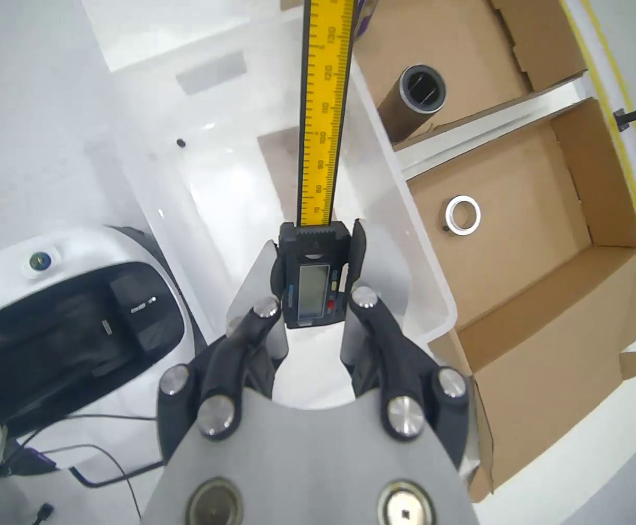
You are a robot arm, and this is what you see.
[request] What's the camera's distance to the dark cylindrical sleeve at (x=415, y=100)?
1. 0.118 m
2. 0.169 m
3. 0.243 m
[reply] 3
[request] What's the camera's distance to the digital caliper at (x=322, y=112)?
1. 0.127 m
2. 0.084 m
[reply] 2
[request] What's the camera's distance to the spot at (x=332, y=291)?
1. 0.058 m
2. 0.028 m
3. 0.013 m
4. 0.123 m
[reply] 4
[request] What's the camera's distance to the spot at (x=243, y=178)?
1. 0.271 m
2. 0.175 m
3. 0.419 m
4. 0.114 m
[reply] 1
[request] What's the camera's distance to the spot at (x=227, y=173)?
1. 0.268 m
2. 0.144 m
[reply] 1
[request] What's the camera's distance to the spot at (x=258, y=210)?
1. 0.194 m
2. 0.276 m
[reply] 2
